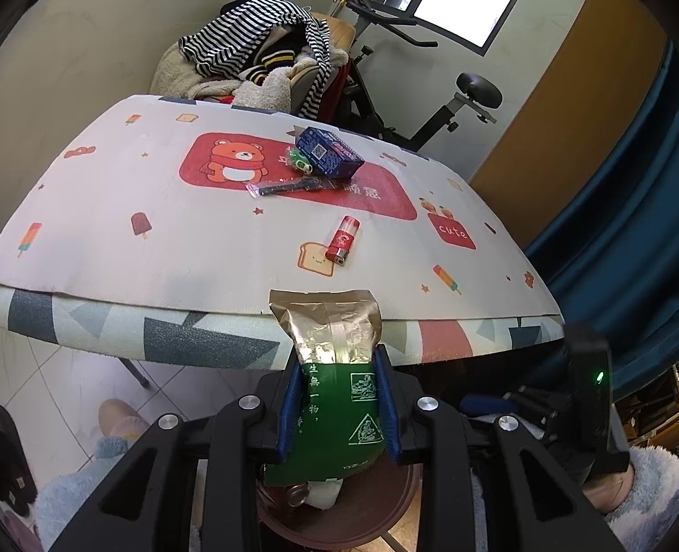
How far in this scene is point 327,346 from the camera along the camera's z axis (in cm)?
11.7

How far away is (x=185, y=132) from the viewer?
370mm

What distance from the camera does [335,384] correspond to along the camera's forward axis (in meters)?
0.106

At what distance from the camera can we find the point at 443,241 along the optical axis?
424mm

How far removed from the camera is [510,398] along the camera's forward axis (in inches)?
8.66

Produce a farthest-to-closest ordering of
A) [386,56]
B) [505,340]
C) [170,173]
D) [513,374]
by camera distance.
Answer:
[386,56] → [513,374] → [505,340] → [170,173]

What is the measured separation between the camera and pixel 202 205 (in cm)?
28.2

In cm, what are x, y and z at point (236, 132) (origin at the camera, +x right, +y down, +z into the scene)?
(-18.4, -25.9, 42.3)

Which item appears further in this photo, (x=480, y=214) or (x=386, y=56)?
(x=386, y=56)

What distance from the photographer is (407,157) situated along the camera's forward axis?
64.2cm

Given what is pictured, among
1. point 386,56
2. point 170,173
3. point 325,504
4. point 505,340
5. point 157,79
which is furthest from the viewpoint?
point 386,56

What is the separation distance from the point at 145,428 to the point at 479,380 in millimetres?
847

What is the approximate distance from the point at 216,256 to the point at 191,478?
0.222 meters

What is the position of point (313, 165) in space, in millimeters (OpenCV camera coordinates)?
(-39, -167, 389)

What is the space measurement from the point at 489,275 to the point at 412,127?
1.134 meters

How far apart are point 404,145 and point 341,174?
0.839 metres

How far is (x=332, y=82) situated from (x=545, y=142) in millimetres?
761

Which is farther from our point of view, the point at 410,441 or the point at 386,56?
the point at 386,56

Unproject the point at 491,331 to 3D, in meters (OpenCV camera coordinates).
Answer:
(0.211, 0.076, 0.336)

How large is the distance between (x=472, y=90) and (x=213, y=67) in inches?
36.18

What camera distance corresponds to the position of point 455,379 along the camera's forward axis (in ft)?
2.510

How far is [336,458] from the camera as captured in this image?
9.5 cm
